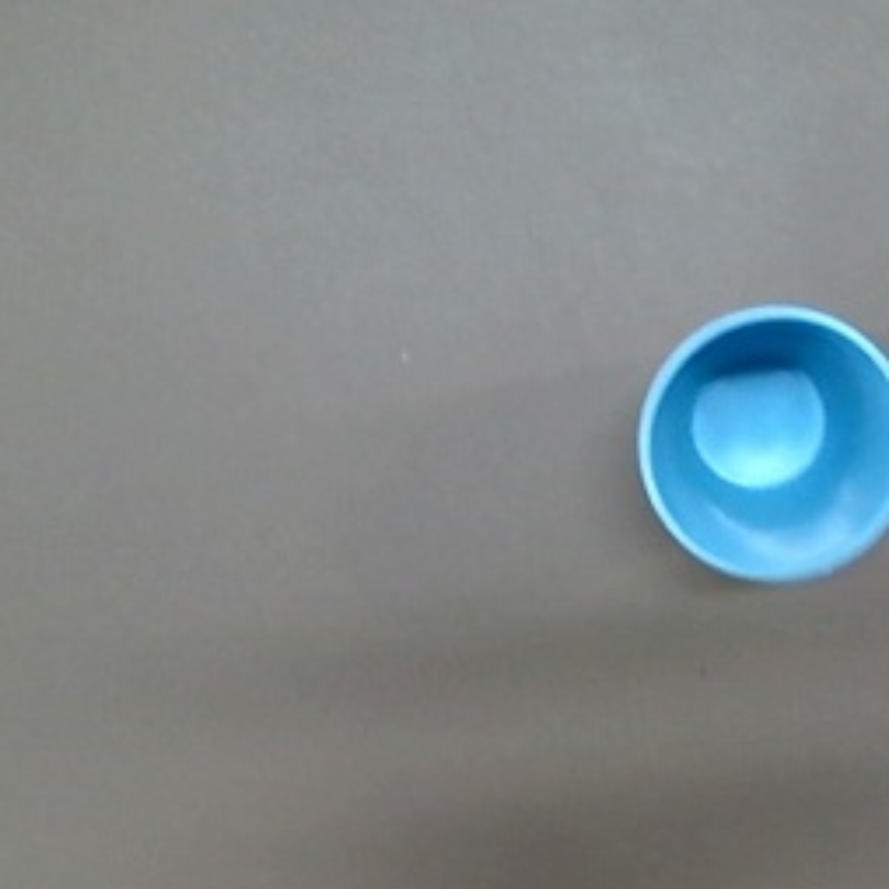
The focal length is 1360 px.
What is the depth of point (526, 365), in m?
0.49
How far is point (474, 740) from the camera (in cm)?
52.5
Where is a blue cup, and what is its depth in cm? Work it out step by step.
Location: (775, 421)
Edges: (681, 541), (874, 348)
Size in the image = sqrt((874 - 681)^2 + (541 - 348)^2) = 273 px
True size ≈ 9.0 cm
Depth = focal length * true size / size in the image = 1360 * 9.0 / 273 = 44.8 cm
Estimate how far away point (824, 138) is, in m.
0.47
